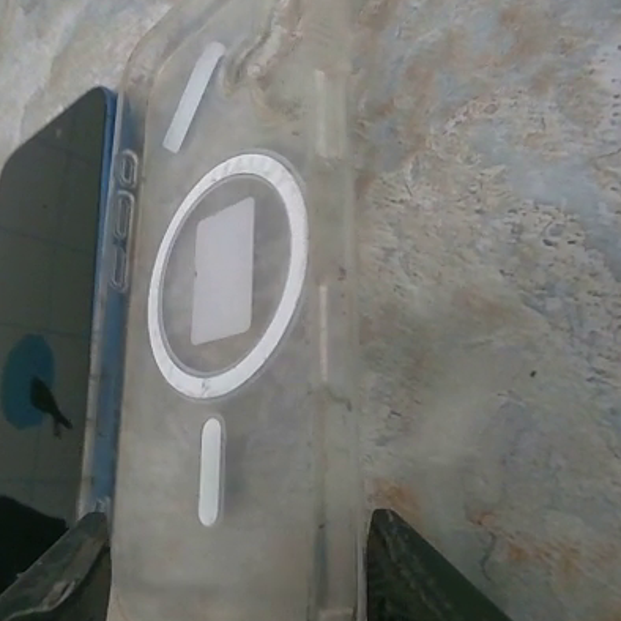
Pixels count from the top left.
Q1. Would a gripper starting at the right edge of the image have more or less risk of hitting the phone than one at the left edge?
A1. less

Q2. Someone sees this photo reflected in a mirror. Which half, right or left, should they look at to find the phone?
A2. right

